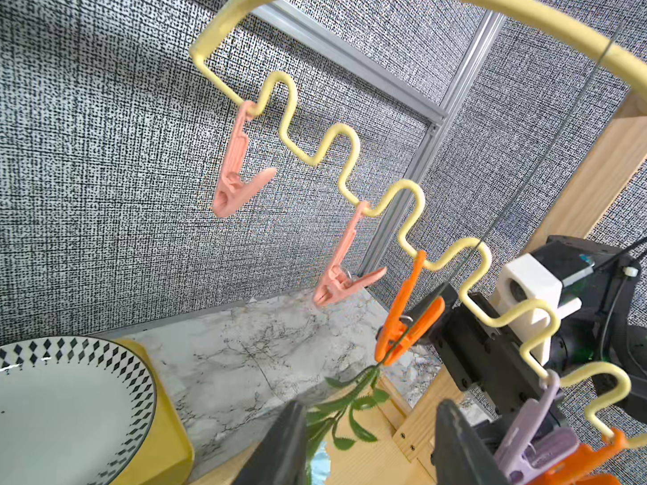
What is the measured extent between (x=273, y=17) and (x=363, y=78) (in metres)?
0.17

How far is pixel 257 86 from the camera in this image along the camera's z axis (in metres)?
0.44

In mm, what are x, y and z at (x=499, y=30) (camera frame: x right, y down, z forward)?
(391, -439, 609)

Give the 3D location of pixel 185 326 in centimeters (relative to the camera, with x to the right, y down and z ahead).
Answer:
(-22.3, 13.1, 53.4)

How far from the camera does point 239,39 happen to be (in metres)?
0.40

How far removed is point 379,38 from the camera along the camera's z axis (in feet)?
1.64

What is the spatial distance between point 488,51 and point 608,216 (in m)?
0.42

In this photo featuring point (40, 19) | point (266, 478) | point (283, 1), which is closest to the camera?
point (266, 478)

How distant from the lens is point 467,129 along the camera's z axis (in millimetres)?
672

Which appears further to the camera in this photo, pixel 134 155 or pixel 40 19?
pixel 134 155

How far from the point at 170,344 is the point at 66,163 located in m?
0.27

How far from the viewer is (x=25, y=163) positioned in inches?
14.12

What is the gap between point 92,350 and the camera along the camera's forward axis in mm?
419

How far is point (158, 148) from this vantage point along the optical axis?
1.373 ft

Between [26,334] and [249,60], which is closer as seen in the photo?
[249,60]

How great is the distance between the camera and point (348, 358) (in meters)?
0.60

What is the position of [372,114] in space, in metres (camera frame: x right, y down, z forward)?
(0.103, -0.240, 0.586)

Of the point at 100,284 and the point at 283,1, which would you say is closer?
the point at 283,1

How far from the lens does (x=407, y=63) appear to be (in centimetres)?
56.2

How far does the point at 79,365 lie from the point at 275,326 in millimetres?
283

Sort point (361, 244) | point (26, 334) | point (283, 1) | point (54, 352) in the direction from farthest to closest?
point (361, 244)
point (26, 334)
point (54, 352)
point (283, 1)

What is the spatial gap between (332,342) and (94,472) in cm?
38.0

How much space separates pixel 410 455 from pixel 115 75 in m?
0.62
